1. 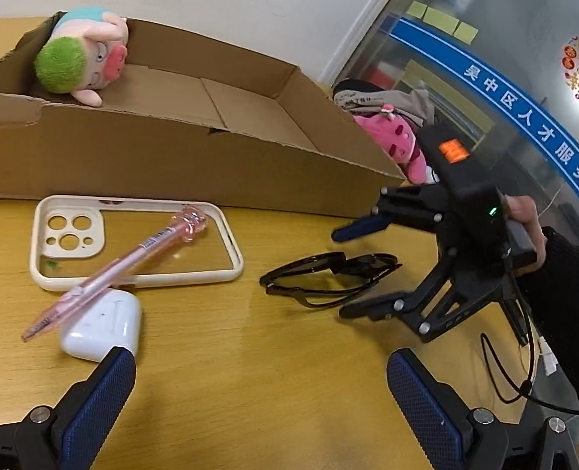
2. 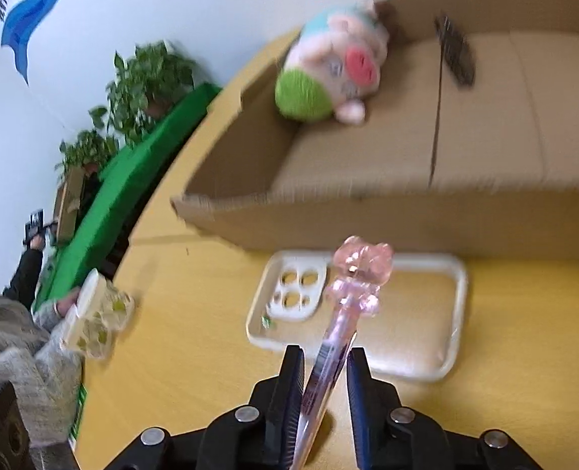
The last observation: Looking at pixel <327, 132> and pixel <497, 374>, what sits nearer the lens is pixel <497, 374>.
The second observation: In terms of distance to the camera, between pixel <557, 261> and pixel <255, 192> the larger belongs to pixel <255, 192>.
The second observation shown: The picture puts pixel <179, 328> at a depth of 297 mm.
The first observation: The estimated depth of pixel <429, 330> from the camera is 192 mm.
